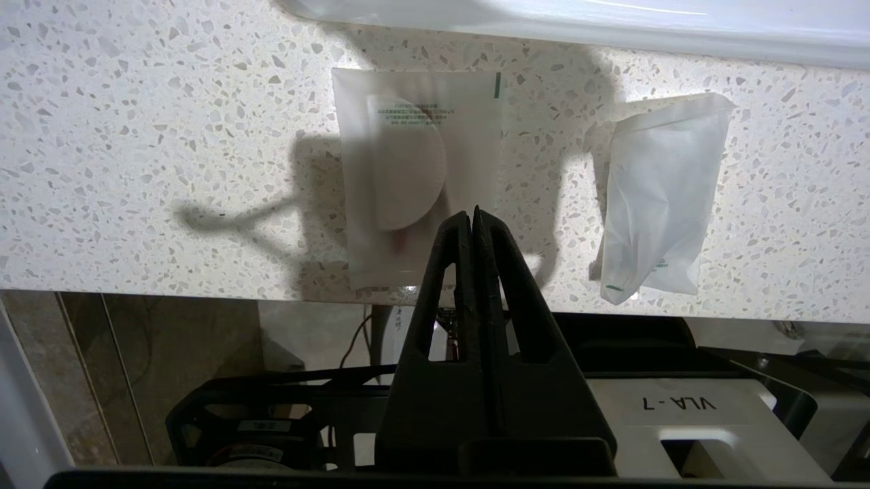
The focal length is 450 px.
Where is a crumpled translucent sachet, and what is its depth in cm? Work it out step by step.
Position in the image: (656, 204)
Edge pixels: (638, 290), (679, 96)
Size in pixels = √((679 - 638)² + (290 - 96)²) = 198 px
Real size ≈ 8.2 cm
Depth = focal length · real size / size in pixels = 450 · 8.2 / 198 = 18.6 cm
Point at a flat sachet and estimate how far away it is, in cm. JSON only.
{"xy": [469, 115], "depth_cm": 17.6}
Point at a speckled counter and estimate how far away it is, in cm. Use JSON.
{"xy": [136, 136], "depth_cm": 18.2}
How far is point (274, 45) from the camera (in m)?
0.17
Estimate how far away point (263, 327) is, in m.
1.25
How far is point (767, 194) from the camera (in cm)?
20.6
